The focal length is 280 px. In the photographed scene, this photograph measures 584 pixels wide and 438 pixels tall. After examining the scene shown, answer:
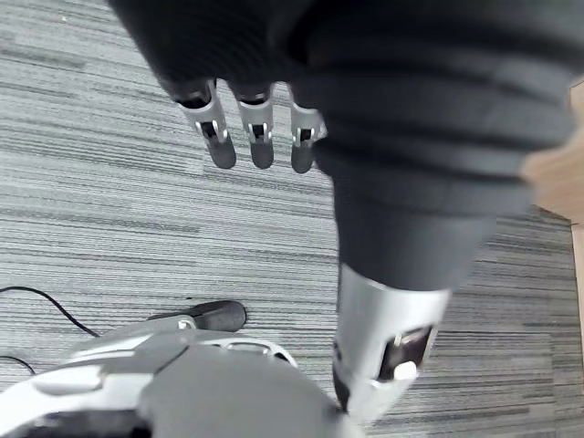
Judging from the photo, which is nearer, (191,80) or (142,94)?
(191,80)

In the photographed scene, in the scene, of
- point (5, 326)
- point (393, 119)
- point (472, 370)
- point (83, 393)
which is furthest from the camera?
point (472, 370)

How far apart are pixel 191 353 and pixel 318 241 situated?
1.642 ft

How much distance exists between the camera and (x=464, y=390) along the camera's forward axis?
67.1 centimetres

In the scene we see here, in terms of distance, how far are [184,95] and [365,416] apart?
0.407 feet

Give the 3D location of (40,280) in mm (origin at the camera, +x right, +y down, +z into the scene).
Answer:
(-458, 96, 488)

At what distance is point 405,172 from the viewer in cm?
4.7

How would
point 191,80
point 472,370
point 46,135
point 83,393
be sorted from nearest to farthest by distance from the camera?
point 191,80
point 83,393
point 46,135
point 472,370

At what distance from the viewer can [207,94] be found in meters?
0.111

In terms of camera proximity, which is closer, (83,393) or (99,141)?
(83,393)

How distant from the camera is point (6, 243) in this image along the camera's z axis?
482 millimetres

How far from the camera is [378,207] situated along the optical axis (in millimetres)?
52

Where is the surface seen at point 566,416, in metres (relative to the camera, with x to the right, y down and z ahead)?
(0.735, 0.524, 0.737)

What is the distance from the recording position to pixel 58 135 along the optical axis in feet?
1.731

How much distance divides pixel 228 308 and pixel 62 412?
1.488 feet

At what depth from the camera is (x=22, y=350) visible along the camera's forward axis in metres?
0.465

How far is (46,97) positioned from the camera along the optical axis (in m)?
0.531

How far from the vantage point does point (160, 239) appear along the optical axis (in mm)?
547

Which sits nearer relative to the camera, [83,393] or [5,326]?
[83,393]

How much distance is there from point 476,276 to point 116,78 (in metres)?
0.964

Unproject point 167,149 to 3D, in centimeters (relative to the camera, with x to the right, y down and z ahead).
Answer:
(-27.3, -16.1, 57.5)

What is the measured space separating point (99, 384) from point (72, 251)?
0.513 metres
